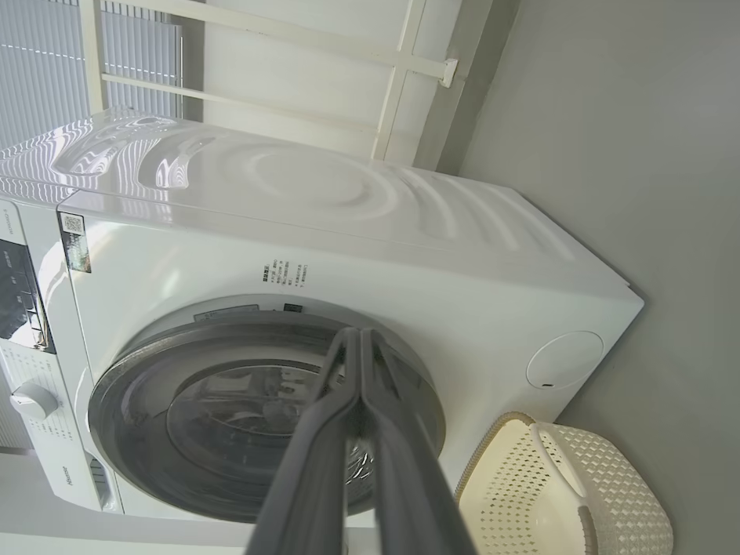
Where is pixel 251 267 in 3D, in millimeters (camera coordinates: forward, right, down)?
(389, -123, -10)

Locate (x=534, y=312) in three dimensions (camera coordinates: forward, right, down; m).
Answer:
(0.460, 0.193, 0.041)

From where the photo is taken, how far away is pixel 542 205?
2.393 feet

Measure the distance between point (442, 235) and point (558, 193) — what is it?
328 mm

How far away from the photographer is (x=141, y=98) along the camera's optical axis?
989 mm

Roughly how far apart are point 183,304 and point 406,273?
24.5 centimetres

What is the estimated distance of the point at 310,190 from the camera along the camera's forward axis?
0.509 metres

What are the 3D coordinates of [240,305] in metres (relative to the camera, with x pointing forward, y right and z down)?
(0.395, -0.137, 0.029)

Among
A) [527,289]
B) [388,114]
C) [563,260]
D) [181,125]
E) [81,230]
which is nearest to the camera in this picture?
[81,230]

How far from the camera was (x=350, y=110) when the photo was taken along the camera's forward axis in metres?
1.090

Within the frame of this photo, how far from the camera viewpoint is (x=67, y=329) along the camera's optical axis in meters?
0.411

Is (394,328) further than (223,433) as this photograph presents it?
No

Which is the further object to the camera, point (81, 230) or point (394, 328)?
point (394, 328)

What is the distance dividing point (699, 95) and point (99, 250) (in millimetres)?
700

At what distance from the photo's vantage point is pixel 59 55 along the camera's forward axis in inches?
37.95

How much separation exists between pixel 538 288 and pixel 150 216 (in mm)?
422

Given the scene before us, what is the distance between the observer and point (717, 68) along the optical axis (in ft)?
1.443

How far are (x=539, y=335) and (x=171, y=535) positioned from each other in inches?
71.99

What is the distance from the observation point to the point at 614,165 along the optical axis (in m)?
0.579

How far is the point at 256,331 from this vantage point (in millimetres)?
378

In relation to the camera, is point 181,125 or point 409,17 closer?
point 181,125

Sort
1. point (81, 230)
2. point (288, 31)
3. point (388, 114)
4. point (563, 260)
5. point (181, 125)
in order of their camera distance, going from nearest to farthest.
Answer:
point (81, 230) < point (563, 260) < point (181, 125) < point (288, 31) < point (388, 114)

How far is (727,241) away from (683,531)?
0.316 meters
